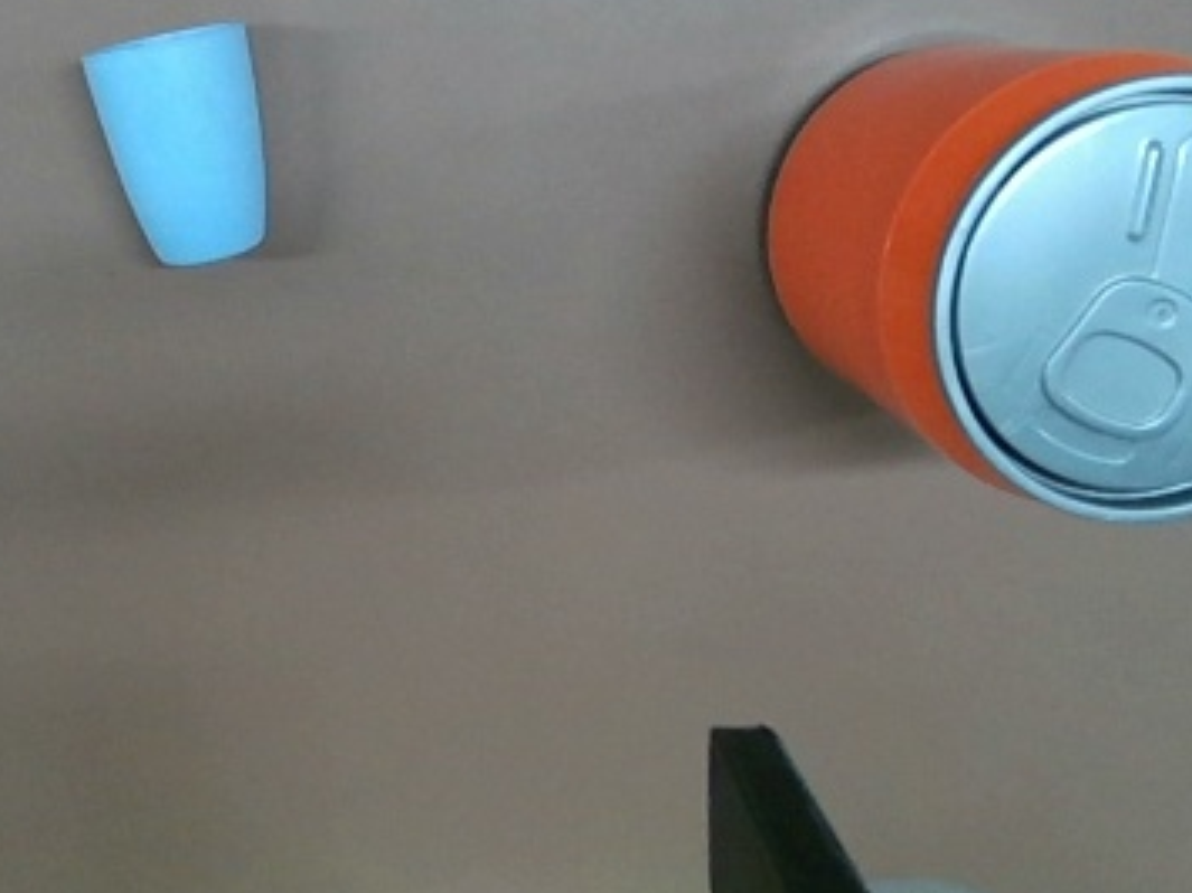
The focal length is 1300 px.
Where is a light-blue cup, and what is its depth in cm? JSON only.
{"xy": [179, 88], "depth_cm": 58.4}
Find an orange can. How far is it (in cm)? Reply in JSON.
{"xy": [1103, 270], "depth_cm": 46.9}
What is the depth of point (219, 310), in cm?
68.0
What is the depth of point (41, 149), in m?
0.663
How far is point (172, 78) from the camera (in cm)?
58.3
